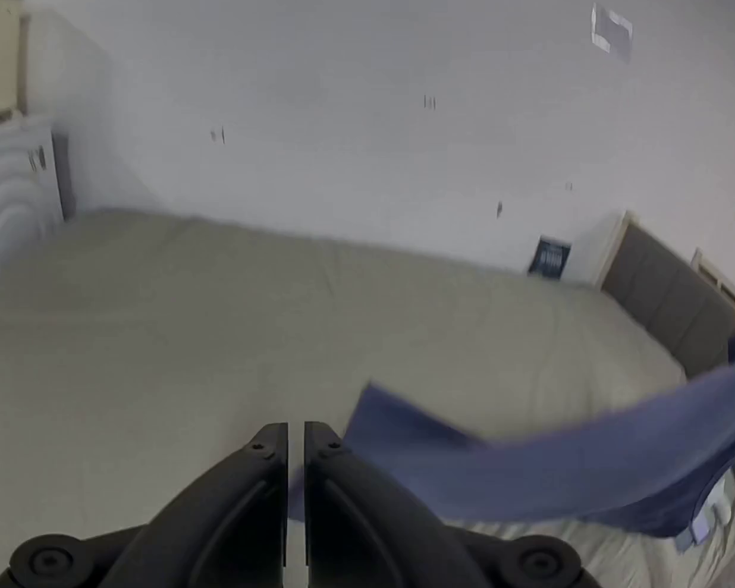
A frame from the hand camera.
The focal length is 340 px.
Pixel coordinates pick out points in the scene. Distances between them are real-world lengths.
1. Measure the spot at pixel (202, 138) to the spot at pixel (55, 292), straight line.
0.682 m.
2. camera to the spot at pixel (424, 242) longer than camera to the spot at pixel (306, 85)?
Yes.
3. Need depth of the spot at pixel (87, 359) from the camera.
0.486 m.
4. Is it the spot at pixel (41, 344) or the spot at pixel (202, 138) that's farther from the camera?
The spot at pixel (202, 138).
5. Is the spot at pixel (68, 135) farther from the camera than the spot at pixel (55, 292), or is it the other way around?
The spot at pixel (68, 135).
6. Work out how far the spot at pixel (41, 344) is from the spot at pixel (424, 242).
1.142 m.
